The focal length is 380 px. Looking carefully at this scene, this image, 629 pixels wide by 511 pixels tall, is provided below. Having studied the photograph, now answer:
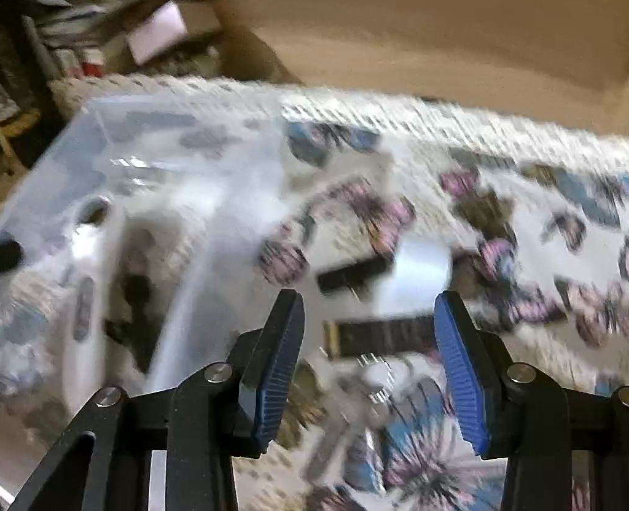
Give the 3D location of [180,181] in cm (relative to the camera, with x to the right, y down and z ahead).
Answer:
(-10.8, -5.6, 28.8)

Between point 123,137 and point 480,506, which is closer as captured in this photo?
point 480,506

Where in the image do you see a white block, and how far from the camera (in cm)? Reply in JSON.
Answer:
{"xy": [416, 272], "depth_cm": 19.4}

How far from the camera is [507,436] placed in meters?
0.06

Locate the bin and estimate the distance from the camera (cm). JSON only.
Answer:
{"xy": [143, 145], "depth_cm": 30.9}

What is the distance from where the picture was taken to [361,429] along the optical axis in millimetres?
178

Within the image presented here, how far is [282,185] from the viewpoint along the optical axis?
0.912 feet

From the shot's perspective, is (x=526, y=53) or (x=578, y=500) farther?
(x=526, y=53)

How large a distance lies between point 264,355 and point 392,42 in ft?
1.11

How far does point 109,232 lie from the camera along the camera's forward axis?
21.8cm

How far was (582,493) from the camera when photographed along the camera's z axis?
13.3cm

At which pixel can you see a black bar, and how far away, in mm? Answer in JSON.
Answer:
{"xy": [382, 336], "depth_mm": 199}

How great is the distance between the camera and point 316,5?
0.31 meters

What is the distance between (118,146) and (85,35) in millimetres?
125

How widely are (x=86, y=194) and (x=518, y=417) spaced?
1.113ft

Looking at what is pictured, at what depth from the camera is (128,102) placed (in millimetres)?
239

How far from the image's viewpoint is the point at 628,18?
0.20 meters

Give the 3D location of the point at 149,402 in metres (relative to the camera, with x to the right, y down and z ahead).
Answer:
(-0.040, 0.035, 0.080)

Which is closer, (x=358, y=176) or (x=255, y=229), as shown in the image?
(x=255, y=229)

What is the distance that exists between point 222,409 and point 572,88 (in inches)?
15.74
